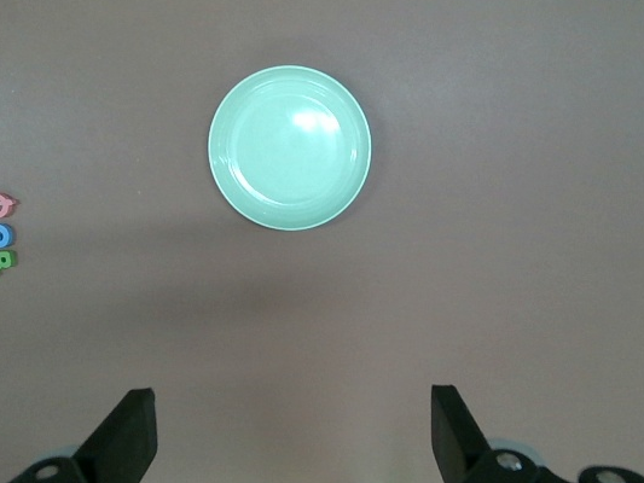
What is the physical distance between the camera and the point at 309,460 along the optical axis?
0.674 m

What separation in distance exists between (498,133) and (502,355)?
0.298 m

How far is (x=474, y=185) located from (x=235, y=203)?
11.98 inches

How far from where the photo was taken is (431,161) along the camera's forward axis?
589 mm

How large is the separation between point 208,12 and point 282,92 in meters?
0.131

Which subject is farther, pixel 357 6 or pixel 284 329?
pixel 284 329

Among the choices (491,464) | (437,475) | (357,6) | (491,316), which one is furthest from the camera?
(437,475)

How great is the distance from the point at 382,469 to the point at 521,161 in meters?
0.467

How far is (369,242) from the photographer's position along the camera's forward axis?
24.05 inches

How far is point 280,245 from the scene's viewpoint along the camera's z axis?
0.613 metres

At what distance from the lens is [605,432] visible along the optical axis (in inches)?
25.98

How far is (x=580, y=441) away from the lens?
0.663 meters

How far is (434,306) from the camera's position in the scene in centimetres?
62.6

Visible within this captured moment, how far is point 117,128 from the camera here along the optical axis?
58.6 cm

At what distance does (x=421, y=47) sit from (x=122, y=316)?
0.523 meters

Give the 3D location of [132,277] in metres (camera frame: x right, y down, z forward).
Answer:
(-0.252, 0.047, 0.624)

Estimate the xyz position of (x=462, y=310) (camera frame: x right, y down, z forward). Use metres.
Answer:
(0.187, 0.093, 0.627)

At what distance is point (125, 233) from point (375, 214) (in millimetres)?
328

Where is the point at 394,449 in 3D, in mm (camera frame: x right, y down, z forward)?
(103, 295, 669)

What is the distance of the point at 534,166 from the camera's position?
23.16 inches

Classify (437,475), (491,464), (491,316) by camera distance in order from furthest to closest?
1. (437,475)
2. (491,316)
3. (491,464)

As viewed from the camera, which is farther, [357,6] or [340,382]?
[340,382]

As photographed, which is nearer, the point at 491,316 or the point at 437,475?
the point at 491,316
